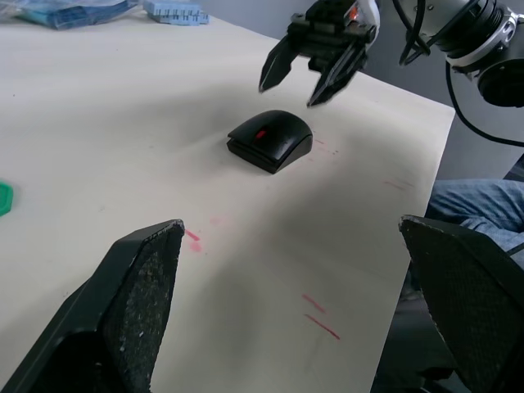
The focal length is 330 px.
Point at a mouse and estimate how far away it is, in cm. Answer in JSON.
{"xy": [270, 139], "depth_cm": 29.4}
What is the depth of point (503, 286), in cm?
6.1
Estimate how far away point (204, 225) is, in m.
0.214
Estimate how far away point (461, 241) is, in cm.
7.5
